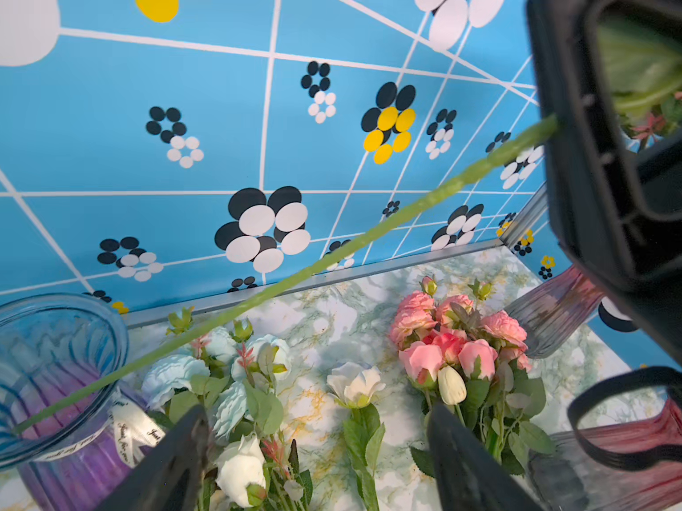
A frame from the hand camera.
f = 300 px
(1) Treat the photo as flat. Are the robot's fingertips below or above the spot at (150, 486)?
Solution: Above.
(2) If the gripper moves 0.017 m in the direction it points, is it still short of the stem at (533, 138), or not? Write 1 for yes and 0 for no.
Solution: 1
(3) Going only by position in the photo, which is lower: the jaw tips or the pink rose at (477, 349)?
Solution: The jaw tips.
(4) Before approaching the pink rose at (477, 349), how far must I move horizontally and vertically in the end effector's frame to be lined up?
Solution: Right 0.24 m / down 0.23 m.
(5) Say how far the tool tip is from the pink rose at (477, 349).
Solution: 0.43 m.
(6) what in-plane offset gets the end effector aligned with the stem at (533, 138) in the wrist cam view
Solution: Right 0.07 m / up 0.08 m.
